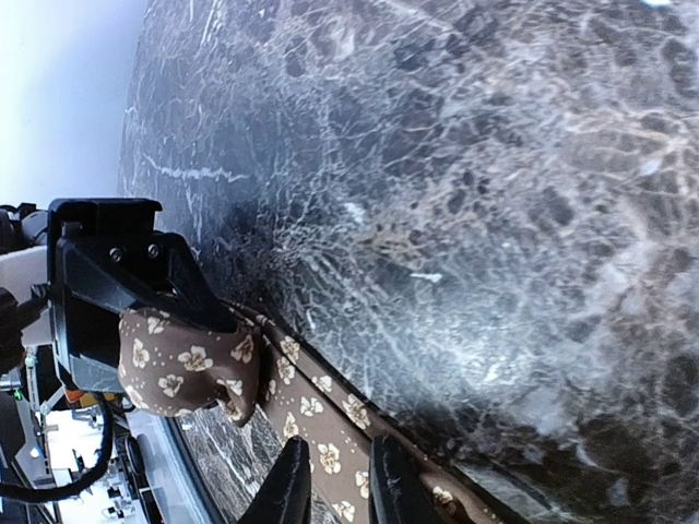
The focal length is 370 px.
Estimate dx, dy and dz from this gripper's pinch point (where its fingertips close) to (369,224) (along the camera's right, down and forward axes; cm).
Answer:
(0.8, -6.2, 0.5)

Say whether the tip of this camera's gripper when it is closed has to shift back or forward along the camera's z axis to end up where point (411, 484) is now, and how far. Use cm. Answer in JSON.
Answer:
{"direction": "back", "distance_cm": 2.6}

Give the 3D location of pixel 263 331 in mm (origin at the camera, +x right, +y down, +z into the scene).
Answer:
(-29, 26, 140)

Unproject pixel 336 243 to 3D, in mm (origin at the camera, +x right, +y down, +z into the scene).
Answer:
(-1, -5, 109)

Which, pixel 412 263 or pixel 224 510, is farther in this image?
pixel 224 510

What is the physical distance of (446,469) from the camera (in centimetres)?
8.1

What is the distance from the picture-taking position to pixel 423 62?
8.0cm

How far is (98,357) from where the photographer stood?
14.1 centimetres

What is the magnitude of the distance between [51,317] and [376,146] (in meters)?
0.167

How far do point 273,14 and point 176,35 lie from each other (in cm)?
19.9

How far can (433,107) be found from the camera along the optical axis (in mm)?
80

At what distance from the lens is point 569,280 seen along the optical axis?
2.31 inches

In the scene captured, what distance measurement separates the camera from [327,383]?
11.3 centimetres

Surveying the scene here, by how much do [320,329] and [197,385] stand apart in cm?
4.7

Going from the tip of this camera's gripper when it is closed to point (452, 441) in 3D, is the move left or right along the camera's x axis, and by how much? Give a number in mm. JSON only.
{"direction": "right", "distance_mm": 27}

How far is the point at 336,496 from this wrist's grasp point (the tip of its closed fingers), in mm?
28

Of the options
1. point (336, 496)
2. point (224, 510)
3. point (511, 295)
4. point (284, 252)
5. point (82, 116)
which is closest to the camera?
point (511, 295)

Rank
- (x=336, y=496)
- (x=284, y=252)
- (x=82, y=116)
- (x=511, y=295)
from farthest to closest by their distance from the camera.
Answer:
(x=82, y=116), (x=284, y=252), (x=336, y=496), (x=511, y=295)

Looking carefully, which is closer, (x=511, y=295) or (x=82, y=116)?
(x=511, y=295)

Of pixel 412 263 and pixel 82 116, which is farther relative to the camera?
pixel 82 116

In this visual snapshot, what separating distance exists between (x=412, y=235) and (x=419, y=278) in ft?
0.034

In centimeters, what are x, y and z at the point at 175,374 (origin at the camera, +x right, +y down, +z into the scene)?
(-5.5, 3.7, 11.3)

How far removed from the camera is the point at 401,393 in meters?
0.092

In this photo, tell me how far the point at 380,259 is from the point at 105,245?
0.358 ft

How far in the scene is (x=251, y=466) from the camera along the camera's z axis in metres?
0.174

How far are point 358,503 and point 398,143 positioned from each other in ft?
0.342

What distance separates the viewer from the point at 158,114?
30.0 cm
